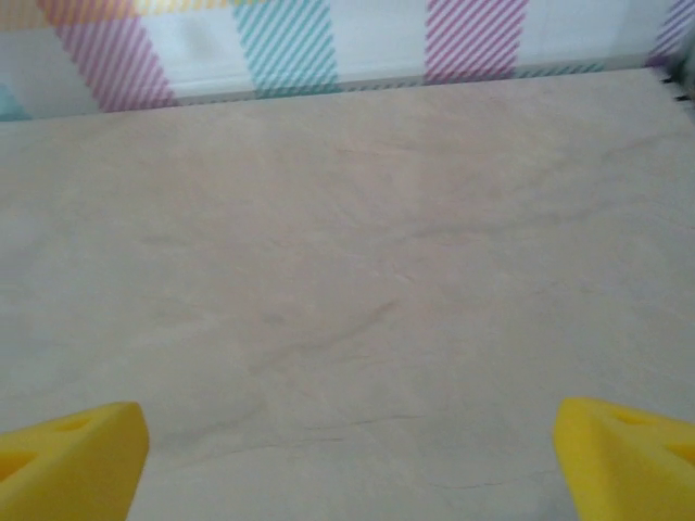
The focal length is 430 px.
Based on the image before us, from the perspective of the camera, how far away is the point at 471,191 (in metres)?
0.314

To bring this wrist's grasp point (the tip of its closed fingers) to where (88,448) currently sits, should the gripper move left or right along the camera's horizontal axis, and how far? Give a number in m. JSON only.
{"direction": "left", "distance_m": 0.046}

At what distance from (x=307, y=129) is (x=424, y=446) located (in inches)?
11.17

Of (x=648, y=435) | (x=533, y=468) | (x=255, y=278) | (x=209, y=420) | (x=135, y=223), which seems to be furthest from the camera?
(x=135, y=223)

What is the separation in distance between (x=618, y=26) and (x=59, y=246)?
521mm

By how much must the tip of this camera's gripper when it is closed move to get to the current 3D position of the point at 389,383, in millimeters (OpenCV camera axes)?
(24, 31, 138)

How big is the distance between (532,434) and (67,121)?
504mm

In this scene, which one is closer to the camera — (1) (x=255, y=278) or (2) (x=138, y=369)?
(2) (x=138, y=369)

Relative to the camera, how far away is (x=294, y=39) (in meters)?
0.404

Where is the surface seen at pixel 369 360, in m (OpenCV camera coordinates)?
(0.015, 0.056, 0.240)

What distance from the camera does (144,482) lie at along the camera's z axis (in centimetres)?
21.2

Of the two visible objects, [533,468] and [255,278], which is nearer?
[533,468]

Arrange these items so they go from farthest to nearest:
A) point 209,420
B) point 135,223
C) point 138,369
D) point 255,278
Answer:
point 135,223 → point 255,278 → point 138,369 → point 209,420

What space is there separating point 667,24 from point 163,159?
47.7cm

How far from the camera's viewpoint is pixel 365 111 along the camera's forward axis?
1.288 feet

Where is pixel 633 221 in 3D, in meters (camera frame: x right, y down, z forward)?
(0.193, -0.027, 0.280)

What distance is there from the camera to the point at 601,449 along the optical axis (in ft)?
0.254

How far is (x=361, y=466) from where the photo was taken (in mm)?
207

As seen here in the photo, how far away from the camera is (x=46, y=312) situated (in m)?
0.287

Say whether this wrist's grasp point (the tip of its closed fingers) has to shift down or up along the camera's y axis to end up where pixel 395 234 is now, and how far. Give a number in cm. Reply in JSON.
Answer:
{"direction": "up", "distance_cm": 5.4}

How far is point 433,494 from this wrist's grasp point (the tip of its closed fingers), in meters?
0.132

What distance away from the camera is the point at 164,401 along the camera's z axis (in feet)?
0.781

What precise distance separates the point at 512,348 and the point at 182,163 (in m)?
0.305

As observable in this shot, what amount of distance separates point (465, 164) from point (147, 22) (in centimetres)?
32.1

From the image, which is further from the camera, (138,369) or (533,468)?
(138,369)

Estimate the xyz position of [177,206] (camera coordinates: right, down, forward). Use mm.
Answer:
(-131, -44, 339)

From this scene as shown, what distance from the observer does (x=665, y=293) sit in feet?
0.806
